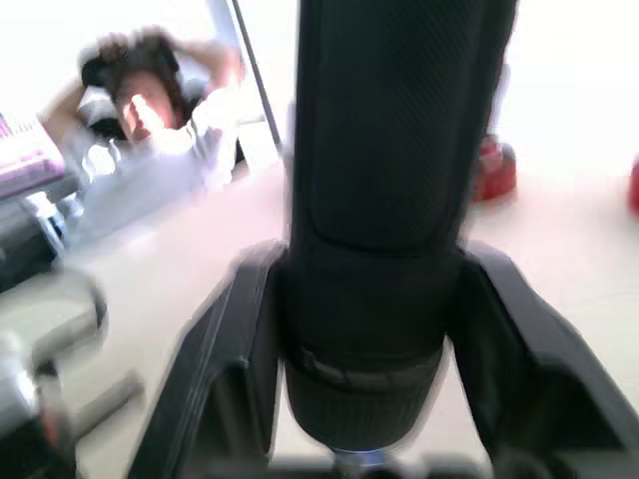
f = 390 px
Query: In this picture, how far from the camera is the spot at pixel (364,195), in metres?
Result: The camera is separated from the spot at pixel (364,195) by 0.064 m.
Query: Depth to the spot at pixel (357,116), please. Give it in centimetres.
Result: In camera coordinates, the spot at pixel (357,116) has a depth of 6.0 cm.
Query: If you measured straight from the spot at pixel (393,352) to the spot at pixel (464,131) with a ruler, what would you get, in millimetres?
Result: Taking depth into account, the spot at pixel (393,352) and the spot at pixel (464,131) are 43 mm apart.
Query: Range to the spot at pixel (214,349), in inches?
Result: From the viewpoint of this photo, the spot at pixel (214,349) is 2.4 in away.
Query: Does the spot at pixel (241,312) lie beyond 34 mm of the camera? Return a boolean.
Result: true
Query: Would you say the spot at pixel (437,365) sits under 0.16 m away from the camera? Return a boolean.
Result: true
